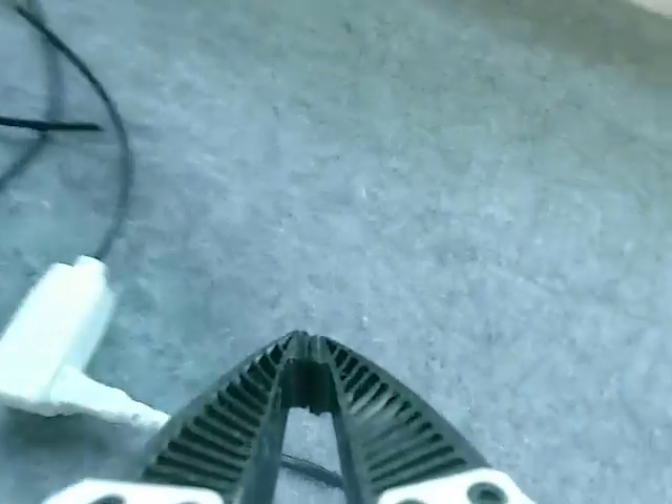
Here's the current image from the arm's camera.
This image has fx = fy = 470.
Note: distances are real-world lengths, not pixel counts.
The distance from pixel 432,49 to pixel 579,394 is 240 millimeters.
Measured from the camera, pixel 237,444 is 88 millimeters away.
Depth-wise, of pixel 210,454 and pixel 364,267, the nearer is pixel 210,454.
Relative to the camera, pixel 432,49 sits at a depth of 331 millimeters.
